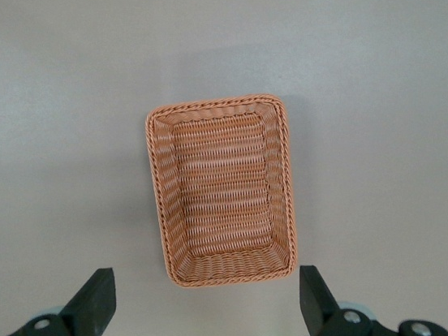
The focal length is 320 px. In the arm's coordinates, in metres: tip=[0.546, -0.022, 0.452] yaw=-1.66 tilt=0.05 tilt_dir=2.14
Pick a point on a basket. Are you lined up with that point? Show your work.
Basket: pixel (220, 152)
Going straight down, the gripper lands at: (229, 155)
Error right in the image ≈ -0.018 m
Error up in the image ≈ 0.006 m
Image right, in the arm's axes = (cos(yaw), sin(yaw)) = (cos(-1.66), sin(-1.66)) = (-0.089, -0.996)
Image up, in the arm's axes = (-sin(yaw), cos(yaw)) = (0.996, -0.089)
Move = error right × image right + error up × image up = -0.018 × (-0.089, -0.996) + 0.006 × (0.996, -0.089) = (0.008, 0.017) m
New position = tip + move = (0.546, -0.022) + (0.008, 0.017) = (0.554, -0.005) m
Distance to move = √(0.008² + 0.017²) = 0.019 m
Lined up (within 0.02 m)? 0.019 < 0.02, so yes
